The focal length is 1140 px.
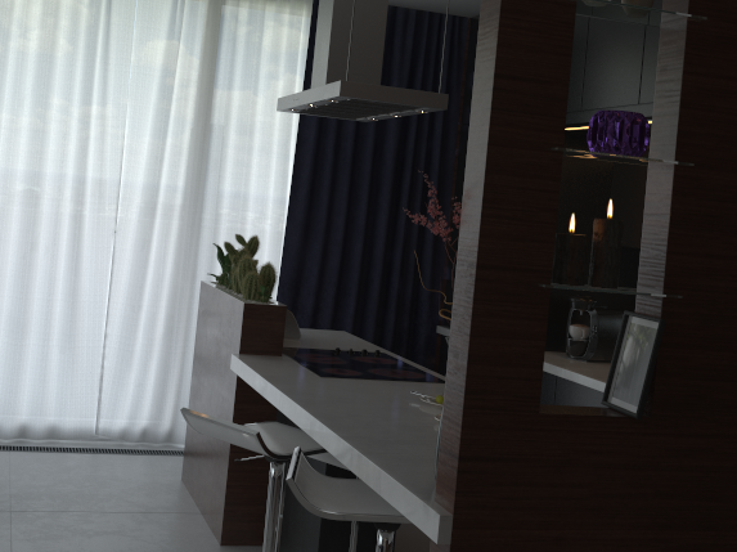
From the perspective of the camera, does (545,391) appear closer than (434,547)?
No

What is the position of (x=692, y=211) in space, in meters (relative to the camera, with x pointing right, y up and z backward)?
(0.72, 0.14, -2.53)

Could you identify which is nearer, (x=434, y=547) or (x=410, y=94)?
(x=434, y=547)

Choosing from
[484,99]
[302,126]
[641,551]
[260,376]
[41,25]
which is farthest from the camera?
[302,126]

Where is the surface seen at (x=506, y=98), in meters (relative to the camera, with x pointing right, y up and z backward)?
(0.29, 0.37, -2.38)

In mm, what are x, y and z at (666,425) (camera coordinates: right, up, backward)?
(660, -327, -2556)

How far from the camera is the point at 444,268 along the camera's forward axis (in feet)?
21.8

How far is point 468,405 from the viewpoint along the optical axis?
2.41m

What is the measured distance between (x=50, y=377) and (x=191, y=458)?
114 cm

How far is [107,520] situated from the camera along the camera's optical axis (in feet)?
15.7

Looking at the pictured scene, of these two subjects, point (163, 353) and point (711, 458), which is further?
point (163, 353)

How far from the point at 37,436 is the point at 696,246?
14.3 ft

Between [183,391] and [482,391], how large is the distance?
13.4ft

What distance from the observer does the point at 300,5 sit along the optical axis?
6250 mm

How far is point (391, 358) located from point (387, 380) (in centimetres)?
63

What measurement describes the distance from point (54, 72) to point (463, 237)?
407 centimetres

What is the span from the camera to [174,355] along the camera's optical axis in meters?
6.21

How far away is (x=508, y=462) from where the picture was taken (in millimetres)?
2443

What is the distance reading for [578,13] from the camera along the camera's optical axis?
254 cm

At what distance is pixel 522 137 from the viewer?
239 cm

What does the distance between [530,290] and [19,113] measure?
4179 mm

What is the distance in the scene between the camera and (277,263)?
6.33 m

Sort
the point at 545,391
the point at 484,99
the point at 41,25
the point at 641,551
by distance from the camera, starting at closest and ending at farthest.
the point at 484,99
the point at 641,551
the point at 545,391
the point at 41,25
